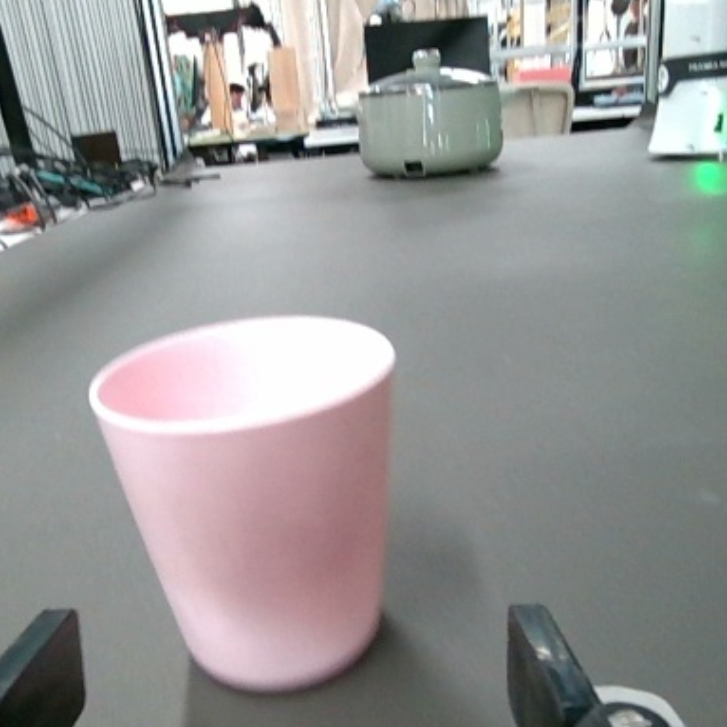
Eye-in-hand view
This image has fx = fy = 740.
**Question:** Need depth of the cup at 249,488 from the camera. (Unit: metres)
**Answer:** 0.16 m

**Question:** sideways + vertical offset from gripper axis to the cup at 249,488
(Unit: metres)
**Answer:** left 0.01 m, then up 0.04 m

